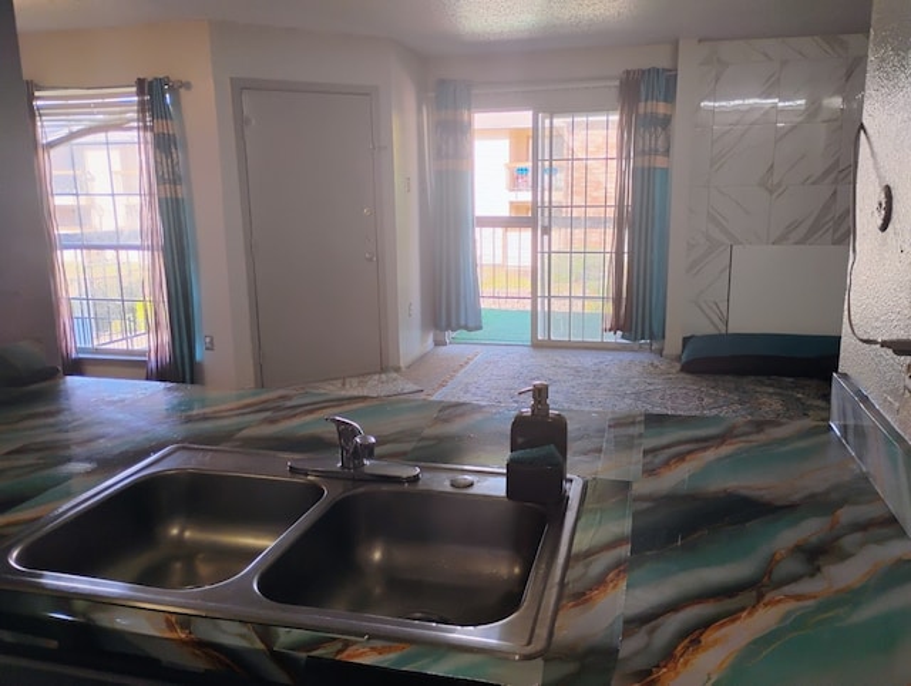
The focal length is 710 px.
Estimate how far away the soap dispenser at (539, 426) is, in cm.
120.9
